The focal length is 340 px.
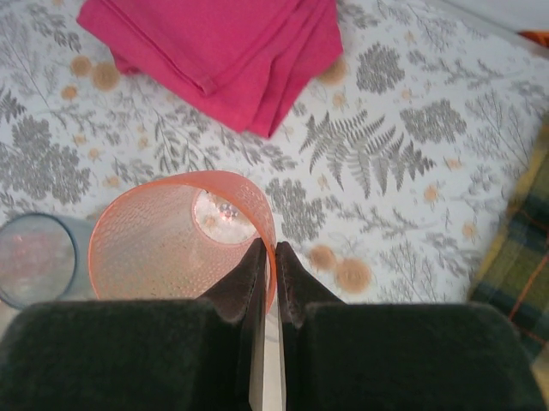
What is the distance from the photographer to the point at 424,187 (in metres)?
0.389

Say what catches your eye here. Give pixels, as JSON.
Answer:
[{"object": "dimpled pink glass", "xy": [163, 244]}]

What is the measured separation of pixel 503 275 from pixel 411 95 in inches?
8.73

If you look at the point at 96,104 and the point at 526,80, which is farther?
the point at 96,104

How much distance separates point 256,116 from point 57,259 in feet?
0.816

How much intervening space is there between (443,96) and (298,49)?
0.587ft

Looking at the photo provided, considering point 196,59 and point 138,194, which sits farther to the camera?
point 196,59

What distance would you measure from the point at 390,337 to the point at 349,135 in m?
0.389

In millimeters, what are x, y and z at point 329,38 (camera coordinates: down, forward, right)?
(-192, 389, 62)

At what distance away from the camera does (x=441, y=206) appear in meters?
0.385

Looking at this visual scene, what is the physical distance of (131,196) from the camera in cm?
15.5

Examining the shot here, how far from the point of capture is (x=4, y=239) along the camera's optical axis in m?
0.301

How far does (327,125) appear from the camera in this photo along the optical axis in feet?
1.334

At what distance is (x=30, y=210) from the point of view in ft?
1.449

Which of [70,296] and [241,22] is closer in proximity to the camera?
[70,296]

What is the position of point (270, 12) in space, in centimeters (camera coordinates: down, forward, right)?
(-22.3, 38.8, -0.6)

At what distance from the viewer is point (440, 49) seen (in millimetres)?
398

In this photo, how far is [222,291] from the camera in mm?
88
